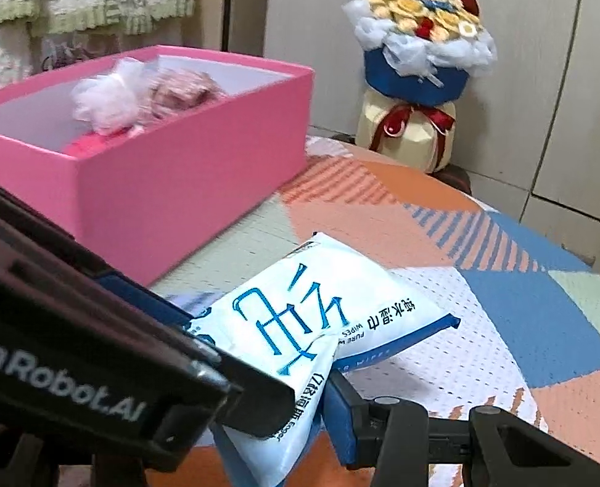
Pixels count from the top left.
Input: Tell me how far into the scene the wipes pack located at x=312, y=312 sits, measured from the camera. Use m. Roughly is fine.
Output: 0.16 meters
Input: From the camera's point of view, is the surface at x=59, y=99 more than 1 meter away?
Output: no
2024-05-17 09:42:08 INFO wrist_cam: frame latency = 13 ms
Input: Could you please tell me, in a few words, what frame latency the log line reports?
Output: 13 ms
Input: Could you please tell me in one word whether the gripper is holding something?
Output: Yes
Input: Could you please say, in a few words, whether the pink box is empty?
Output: No, it has items inside.
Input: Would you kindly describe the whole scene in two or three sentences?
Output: A black gripper is holding a small white and blue packet of wipes above a surface covered in a colourful patchwork pattern. On the left is an open pink box with some soft, crumpled items inside. In the background, a bouquet of flowers in white and blue wrapping stands on a cream-coloured base tied with a dark red ribbon.
